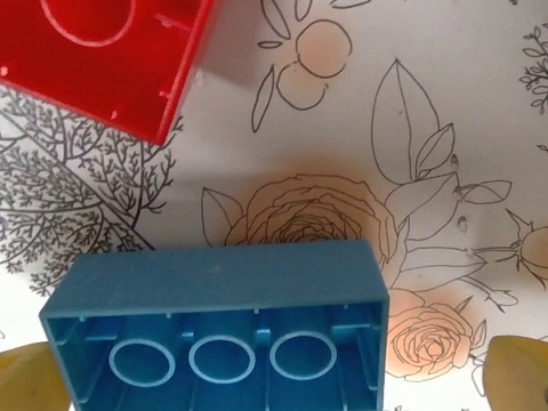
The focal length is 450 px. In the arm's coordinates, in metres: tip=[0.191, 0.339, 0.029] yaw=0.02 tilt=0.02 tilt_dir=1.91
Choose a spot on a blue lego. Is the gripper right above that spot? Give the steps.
Blue lego: at (218, 345)
Going straight down, the gripper lands at: (278, 360)
Error right in the picture ≈ -0.013 m
Error up in the picture ≈ 0.004 m
Picture right, in the arm's axes = (cos(yaw), sin(yaw)) = (cos(0.02), sin(0.02)) = (1.000, 0.020)
Picture up, in the arm's axes = (-sin(yaw), cos(yaw)) = (-0.020, 1.000)
Move = error right * picture right + error up * picture up = -0.013 * (1.000, 0.020) + 0.004 * (-0.020, 1.000) = (-0.013, 0.004) m
Target = tip + move = (0.191, 0.339) + (-0.013, 0.004) = (0.178, 0.343) m
Length of the move = sqrt((-0.013)^2 + 0.004^2) = 0.014 m
Lined up (within 0.02 m)? 0.014 < 0.02, so yes
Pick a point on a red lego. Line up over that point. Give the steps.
Red lego: at (93, 13)
Going straight down, the gripper lands at: (278, 360)
Error right in the picture ≈ -0.025 m
Error up in the picture ≈ 0.069 m
Picture right, in the arm's axes = (cos(yaw), sin(yaw)) = (cos(0.02), sin(0.02)) = (1.000, 0.020)
Picture up, in the arm's axes = (-sin(yaw), cos(yaw)) = (-0.020, 1.000)
Move = error right * picture right + error up * picture up = -0.025 * (1.000, 0.020) + 0.069 * (-0.020, 1.000) = (-0.026, 0.069) m
Target = tip + move = (0.191, 0.339) + (-0.026, 0.069) = (0.165, 0.408) m
Length of the move = sqrt((-0.026)^2 + 0.069^2) = 0.074 m
Lined up before the move (within 0.02 m)? 0.074 >= 0.02, so no
